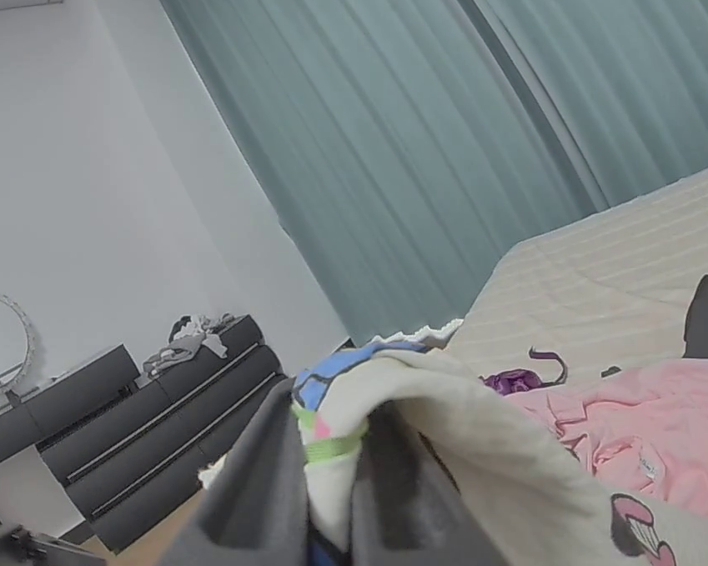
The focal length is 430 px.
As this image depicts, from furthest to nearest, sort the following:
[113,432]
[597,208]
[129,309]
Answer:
[129,309] → [113,432] → [597,208]

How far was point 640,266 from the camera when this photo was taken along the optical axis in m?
0.84

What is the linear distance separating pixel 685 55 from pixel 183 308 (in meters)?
2.55

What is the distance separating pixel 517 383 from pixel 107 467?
5.575ft

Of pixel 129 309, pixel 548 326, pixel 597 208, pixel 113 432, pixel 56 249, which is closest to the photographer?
pixel 548 326

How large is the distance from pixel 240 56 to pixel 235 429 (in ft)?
6.28

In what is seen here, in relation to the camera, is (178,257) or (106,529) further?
(178,257)

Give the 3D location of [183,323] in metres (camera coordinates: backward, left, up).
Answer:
(-2.288, 0.917, -0.251)

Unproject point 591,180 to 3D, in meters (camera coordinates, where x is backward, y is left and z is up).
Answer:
(-1.426, -0.861, 0.325)

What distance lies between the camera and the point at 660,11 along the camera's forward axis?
3.332 ft

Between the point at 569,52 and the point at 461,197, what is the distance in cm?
73.5

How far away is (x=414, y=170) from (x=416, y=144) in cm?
12.2

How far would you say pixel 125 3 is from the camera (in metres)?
1.99

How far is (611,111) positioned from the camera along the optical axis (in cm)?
127.4

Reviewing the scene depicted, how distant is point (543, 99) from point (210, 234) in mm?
1678

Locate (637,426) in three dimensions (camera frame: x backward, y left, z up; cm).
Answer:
(-45.7, -32.0, -17.8)

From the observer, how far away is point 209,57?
2.17 metres

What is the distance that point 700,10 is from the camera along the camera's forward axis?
94.9 centimetres

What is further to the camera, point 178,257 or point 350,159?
point 178,257

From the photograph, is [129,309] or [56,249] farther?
[129,309]

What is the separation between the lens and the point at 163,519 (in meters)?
1.74

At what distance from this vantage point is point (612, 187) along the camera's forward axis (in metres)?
1.41

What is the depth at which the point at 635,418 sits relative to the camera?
0.47 meters
